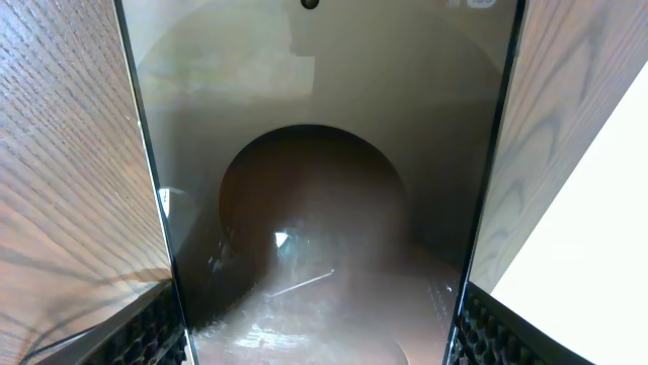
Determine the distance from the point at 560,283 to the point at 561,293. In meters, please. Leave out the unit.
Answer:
0.022
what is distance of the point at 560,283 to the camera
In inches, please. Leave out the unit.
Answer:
22.2
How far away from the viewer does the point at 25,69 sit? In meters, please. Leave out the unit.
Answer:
0.145
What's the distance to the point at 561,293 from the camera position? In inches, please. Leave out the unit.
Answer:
22.5
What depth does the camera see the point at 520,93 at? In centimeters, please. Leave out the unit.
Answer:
28.2
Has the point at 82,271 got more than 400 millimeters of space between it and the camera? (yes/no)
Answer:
No
